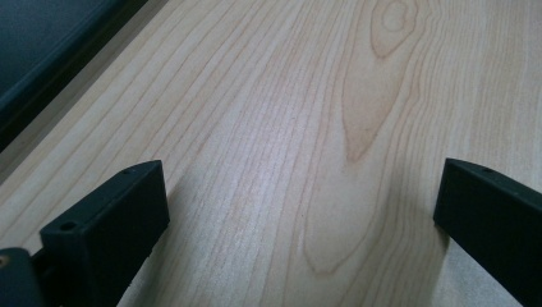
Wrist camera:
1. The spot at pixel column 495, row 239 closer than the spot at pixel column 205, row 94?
yes
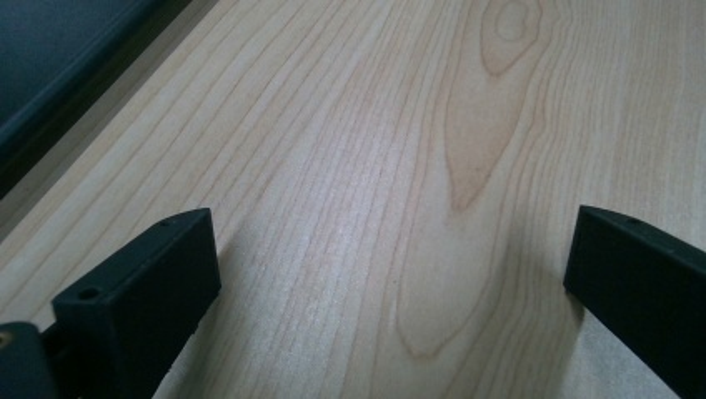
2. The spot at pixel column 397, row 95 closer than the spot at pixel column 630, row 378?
no
